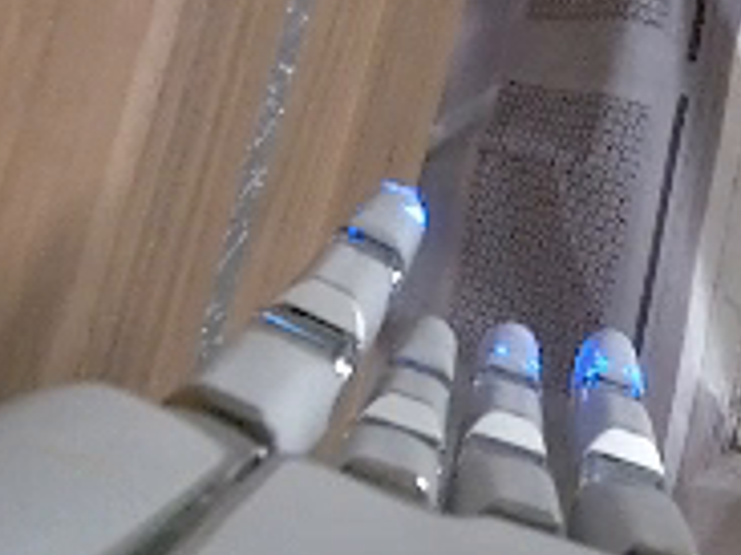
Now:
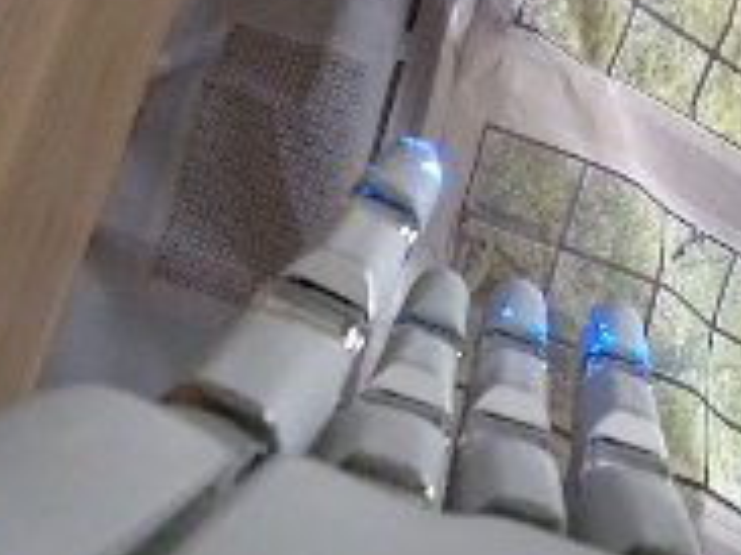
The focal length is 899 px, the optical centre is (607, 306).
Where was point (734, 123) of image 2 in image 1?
out of view
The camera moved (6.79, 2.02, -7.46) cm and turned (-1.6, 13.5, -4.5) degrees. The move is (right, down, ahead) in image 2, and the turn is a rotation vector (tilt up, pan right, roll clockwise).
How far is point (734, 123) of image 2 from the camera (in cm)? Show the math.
Same point in image 1: out of view, so can't triangulate
Depth by eye ~ 65.5 cm
